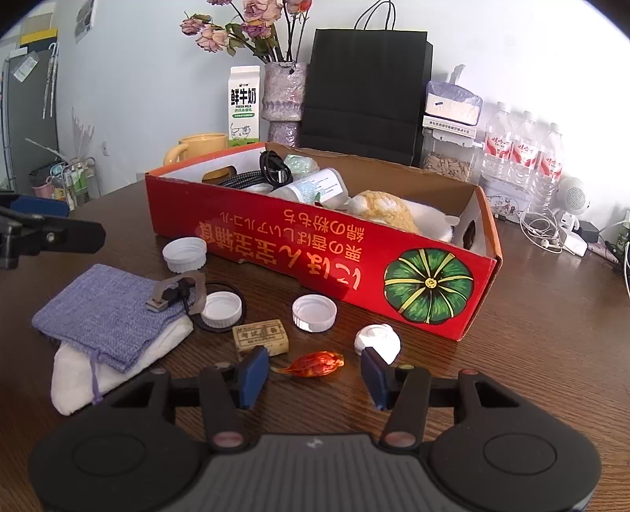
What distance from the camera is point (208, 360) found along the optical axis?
6.55 inches

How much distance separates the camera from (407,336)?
0.641 ft

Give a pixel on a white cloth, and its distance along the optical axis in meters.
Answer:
[73, 383], 0.119 meters

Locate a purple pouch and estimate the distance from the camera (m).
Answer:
(102, 315), 0.165 m

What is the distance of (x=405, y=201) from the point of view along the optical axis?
0.273 meters

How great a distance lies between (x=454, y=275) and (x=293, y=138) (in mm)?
589

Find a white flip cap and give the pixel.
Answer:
(376, 339)

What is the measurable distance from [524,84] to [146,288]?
740 mm

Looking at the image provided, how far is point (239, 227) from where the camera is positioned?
22.7 centimetres

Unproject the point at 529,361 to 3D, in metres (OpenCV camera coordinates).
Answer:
(0.165, 0.060, 0.177)

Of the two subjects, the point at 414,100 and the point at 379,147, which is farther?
the point at 379,147

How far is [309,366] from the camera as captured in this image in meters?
0.158

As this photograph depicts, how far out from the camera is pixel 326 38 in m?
0.459

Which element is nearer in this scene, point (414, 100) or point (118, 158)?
point (414, 100)

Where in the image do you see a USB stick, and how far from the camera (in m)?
[169, 295], 0.180 m

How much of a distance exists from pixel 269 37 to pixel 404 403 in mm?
694

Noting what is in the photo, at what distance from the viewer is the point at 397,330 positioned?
200mm

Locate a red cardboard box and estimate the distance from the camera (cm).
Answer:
(276, 244), 21.9 cm

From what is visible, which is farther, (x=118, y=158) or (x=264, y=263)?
(x=118, y=158)

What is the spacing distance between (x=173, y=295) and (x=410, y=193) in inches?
12.45

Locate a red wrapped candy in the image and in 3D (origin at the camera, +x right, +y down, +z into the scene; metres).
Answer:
[315,363], at (0.000, 0.044, 0.159)

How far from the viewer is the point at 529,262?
319 millimetres

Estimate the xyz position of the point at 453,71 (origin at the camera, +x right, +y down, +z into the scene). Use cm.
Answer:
(29.6, -46.0, 45.5)
